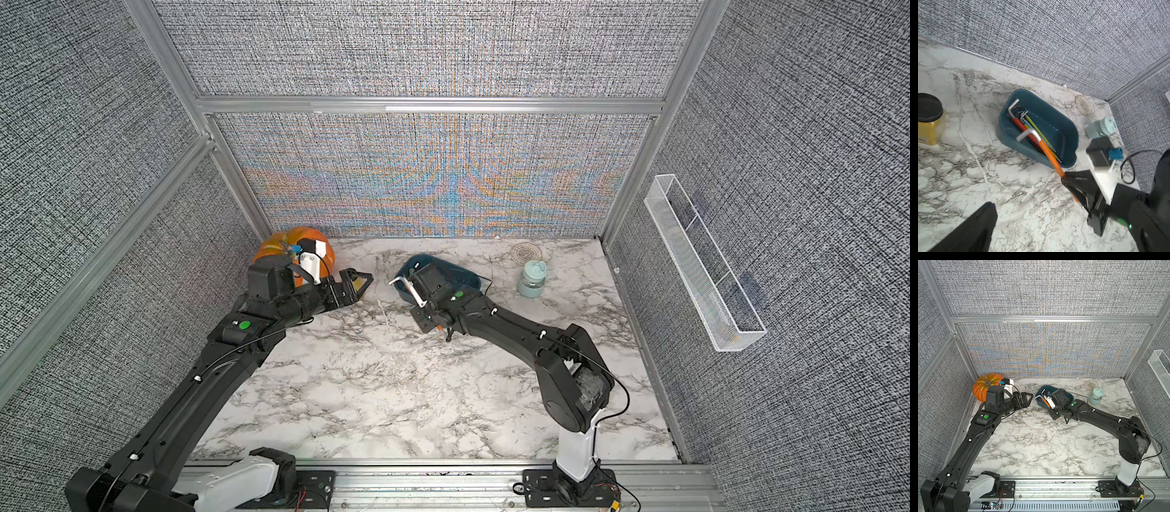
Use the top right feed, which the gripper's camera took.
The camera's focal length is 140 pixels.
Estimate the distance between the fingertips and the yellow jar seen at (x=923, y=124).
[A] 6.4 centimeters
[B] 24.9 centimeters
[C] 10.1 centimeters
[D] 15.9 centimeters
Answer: [B]
